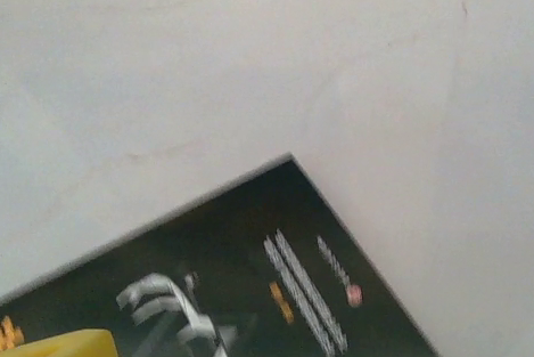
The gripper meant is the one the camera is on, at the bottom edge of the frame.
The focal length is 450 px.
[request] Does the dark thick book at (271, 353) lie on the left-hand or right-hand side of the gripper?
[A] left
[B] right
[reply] A
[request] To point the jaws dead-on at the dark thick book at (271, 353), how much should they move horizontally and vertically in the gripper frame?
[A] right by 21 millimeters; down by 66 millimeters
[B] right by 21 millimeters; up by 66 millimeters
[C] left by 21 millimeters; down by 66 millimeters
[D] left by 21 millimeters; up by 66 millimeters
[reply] C
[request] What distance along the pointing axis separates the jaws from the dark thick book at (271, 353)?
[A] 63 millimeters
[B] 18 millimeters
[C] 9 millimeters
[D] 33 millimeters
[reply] A
